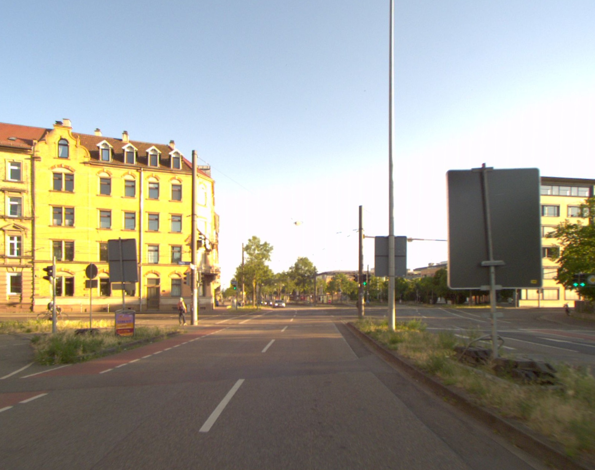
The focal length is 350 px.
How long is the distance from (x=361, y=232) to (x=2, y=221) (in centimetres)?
3272

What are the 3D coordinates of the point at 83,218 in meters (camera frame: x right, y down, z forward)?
(-21.50, -1.56, 33.91)

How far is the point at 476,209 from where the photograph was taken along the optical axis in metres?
6.14

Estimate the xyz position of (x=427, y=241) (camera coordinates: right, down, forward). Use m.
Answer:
(9.55, 0.69, 27.00)

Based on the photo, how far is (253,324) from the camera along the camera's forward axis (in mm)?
20767

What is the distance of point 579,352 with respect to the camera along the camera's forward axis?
1101 cm

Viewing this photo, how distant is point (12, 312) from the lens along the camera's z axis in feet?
98.7

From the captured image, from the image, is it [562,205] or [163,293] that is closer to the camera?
[163,293]

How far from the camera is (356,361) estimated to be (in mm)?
8916

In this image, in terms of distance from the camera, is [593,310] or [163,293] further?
[163,293]

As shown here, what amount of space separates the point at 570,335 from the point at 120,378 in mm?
19644

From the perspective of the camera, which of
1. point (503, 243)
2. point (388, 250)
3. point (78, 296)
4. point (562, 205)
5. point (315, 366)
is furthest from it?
point (562, 205)

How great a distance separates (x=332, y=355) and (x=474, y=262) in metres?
5.18

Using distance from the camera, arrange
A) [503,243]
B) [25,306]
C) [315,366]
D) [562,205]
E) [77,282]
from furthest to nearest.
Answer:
[562,205], [77,282], [25,306], [315,366], [503,243]

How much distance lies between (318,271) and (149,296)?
49.5 meters

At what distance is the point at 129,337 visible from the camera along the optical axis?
11.9 metres

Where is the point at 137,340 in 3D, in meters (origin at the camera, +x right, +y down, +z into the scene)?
(-5.92, 3.82, 11.81)

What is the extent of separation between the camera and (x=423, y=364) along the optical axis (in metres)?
7.31

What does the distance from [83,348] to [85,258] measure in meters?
28.7

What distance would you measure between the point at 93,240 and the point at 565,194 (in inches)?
2974

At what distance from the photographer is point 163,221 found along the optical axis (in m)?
36.9

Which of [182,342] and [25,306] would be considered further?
[25,306]

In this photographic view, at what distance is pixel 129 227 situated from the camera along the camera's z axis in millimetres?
35886
